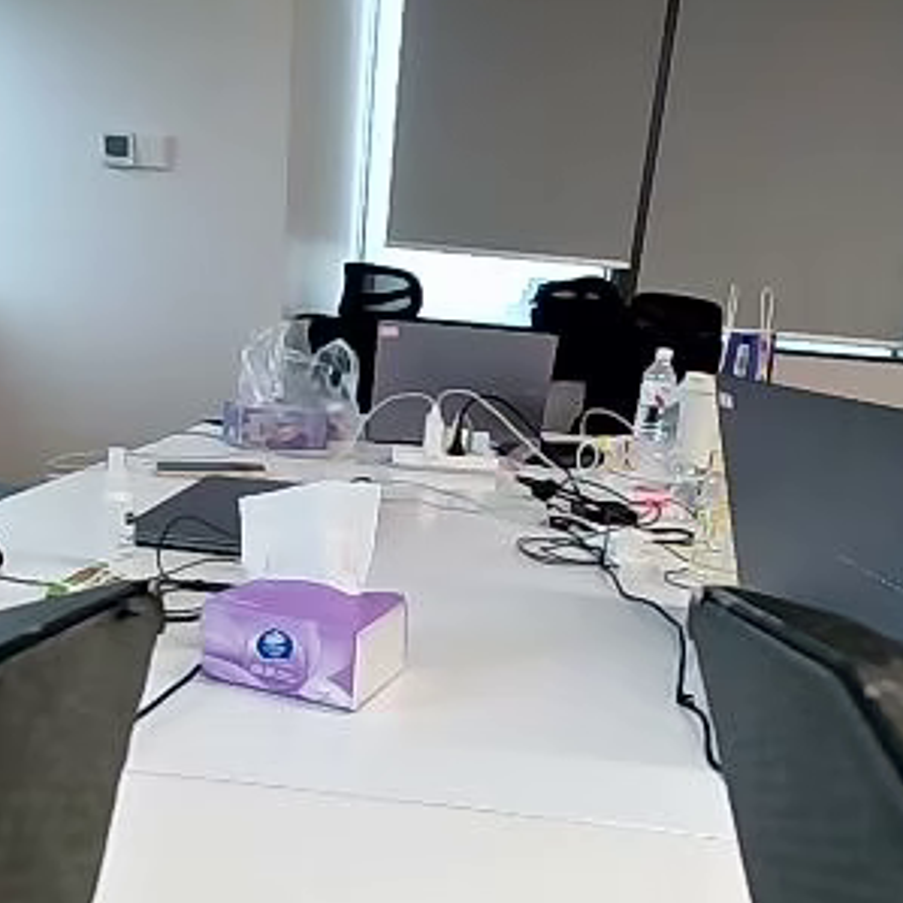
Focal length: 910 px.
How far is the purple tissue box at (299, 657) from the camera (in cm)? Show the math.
Real size ≈ 7.6 cm
Edges: (294, 696), (309, 585)
Size in the image = √((309 − 294)² + (696 − 585)²) = 112 px
Distance = focal length × real size ÷ size in the image = 910 × 7.6 ÷ 112 = 61.8 cm
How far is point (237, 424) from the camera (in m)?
1.605
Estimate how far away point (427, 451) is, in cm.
154.2
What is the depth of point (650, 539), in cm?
117.4
